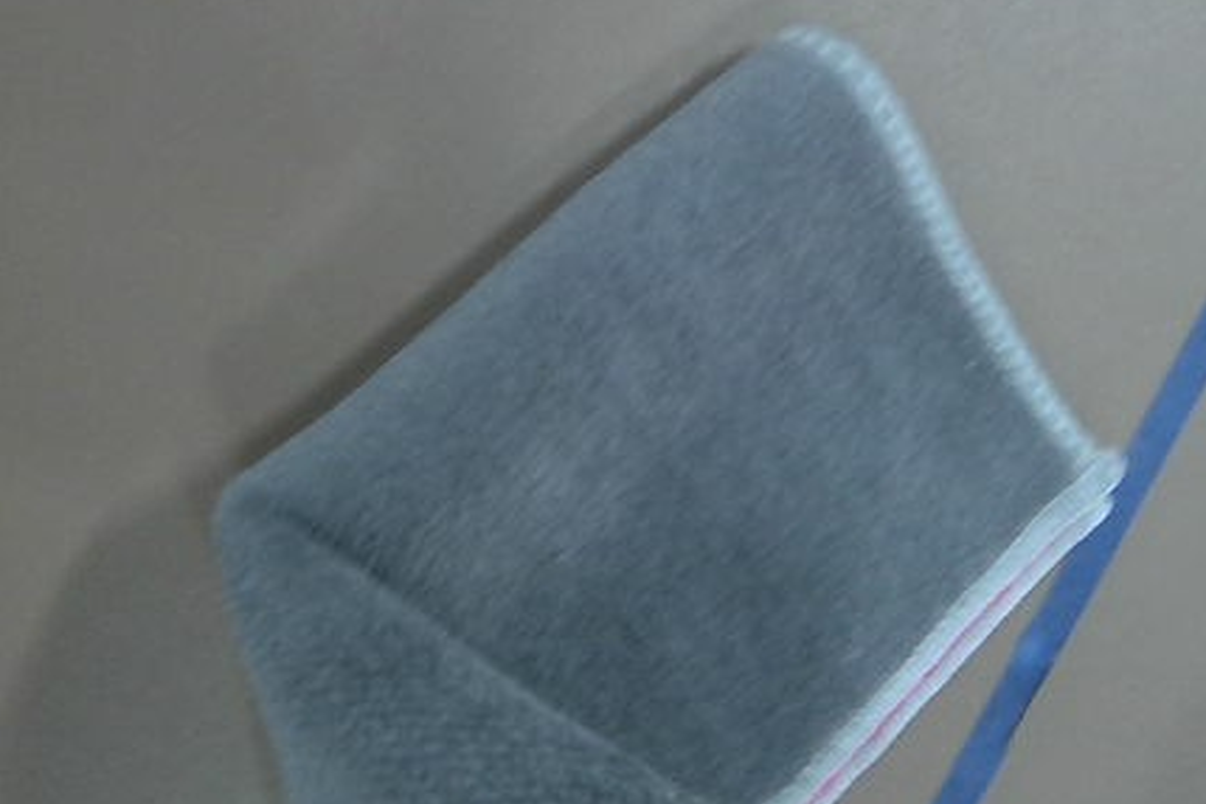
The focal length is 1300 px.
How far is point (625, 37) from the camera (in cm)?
24.2
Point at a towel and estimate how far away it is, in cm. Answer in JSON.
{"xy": [591, 597], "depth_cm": 23.1}
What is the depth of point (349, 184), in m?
0.227
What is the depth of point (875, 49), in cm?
25.8
